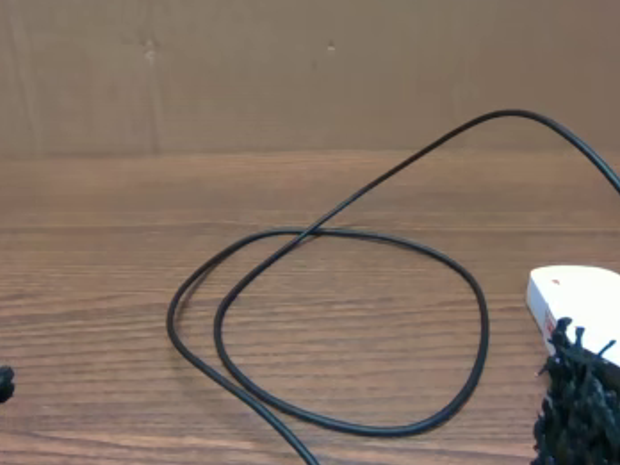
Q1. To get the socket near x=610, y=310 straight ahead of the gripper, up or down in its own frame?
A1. Down.

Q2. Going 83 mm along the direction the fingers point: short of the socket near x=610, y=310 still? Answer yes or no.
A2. Yes.

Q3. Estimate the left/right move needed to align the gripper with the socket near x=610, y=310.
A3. Right by 173 mm.

